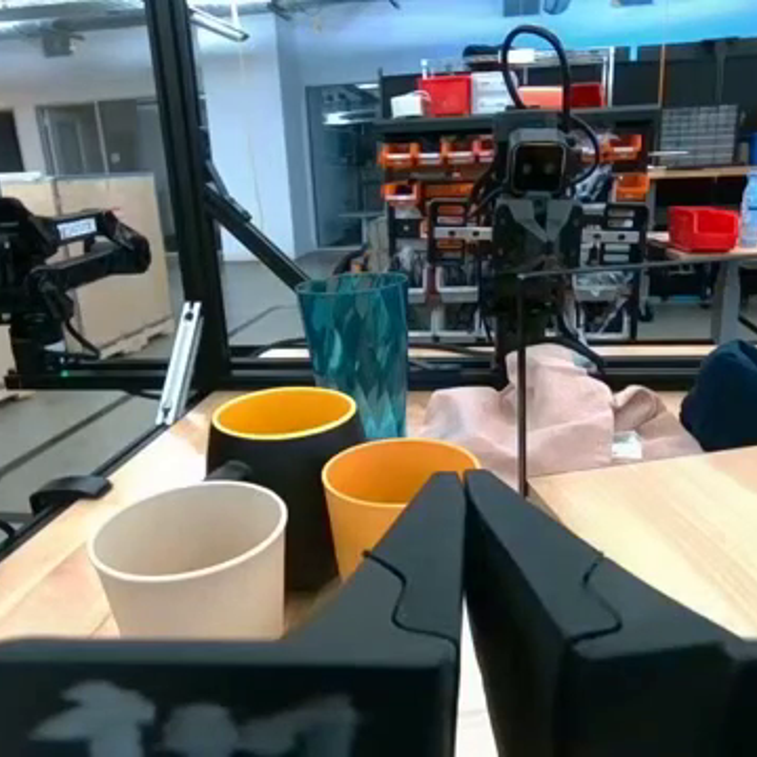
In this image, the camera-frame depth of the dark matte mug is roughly 0.44 m.
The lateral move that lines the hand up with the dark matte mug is 0.08 m left.
